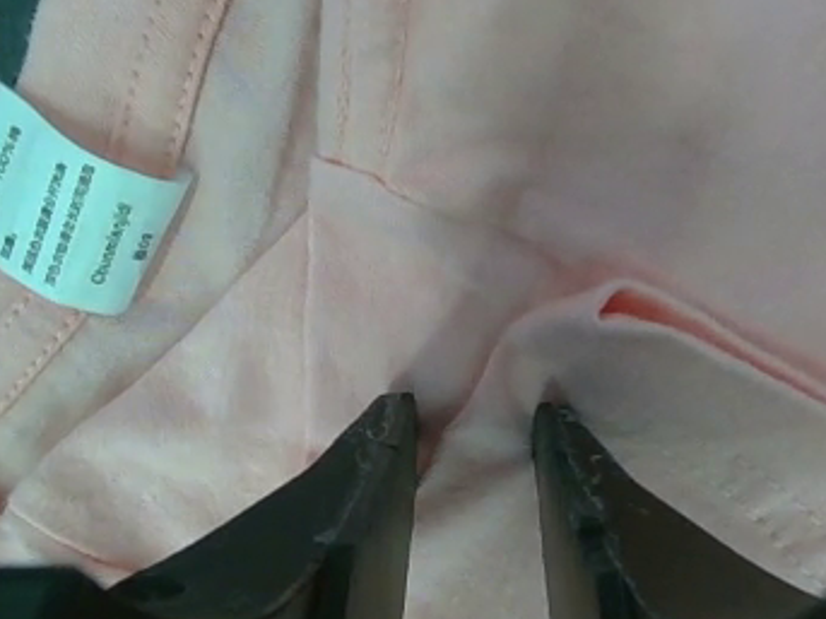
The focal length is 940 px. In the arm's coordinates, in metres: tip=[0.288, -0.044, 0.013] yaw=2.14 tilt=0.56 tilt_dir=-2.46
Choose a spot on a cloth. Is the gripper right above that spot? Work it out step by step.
Cloth: at (610, 68)
Where the gripper would land: (475, 433)
Error right in the image ≈ 0.018 m
Error up in the image ≈ 0.056 m
Image right, in the arm's axes = (cos(yaw), sin(yaw)) = (cos(2.14), sin(2.14)) = (-0.539, 0.842)
Image up, in the arm's axes = (-sin(yaw), cos(yaw)) = (-0.842, -0.539)
Move = error right × image right + error up × image up = 0.018 × (-0.539, 0.842) + 0.056 × (-0.842, -0.539) = (-0.057, -0.015) m
Target = tip + move = (0.288, -0.044) + (-0.057, -0.015) = (0.231, -0.059) m
Distance to move = √((-0.057)² + (-0.015)²) = 0.059 m
Lined up (within 0.02 m)? 0.059 ≥ 0.02, so no
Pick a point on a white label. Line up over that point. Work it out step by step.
White label: at (75, 225)
Where the gripper would land: (475, 433)
Error right in the image ≈ -0.062 m
Error up in the image ≈ 0.031 m
Image right, in the arm's axes = (cos(yaw), sin(yaw)) = (cos(2.14), sin(2.14)) = (-0.539, 0.842)
Image up, in the arm's axes = (-sin(yaw), cos(yaw)) = (-0.842, -0.539)
Move = error right × image right + error up × image up = -0.062 × (-0.539, 0.842) + 0.031 × (-0.842, -0.539) = (0.007, -0.069) m
Target = tip + move = (0.288, -0.044) + (0.007, -0.069) = (0.295, -0.113) m
Distance to move = √(0.007² + (-0.069)²) = 0.069 m
Lined up before moving (within 0.02 m)? 0.069 ≥ 0.02, so no
